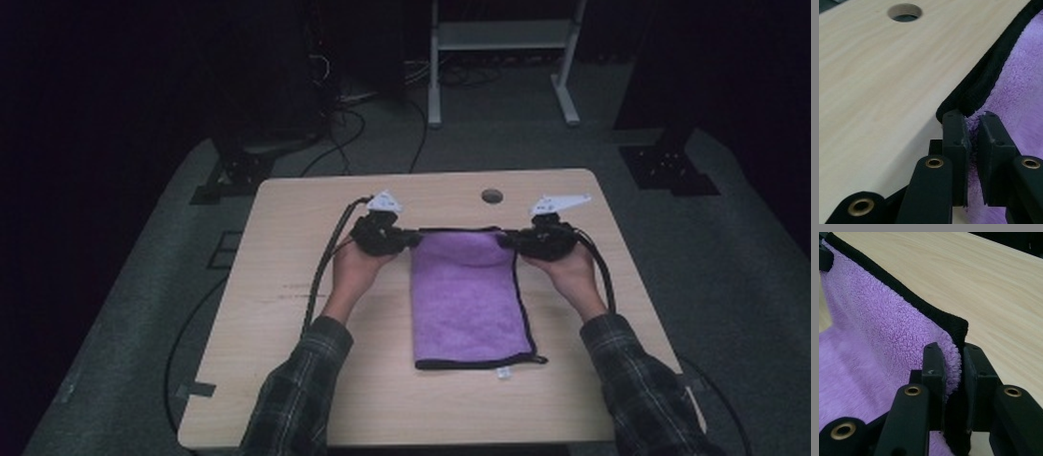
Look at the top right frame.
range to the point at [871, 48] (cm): 28
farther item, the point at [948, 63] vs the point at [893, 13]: point at [893, 13]
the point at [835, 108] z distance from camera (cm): 22
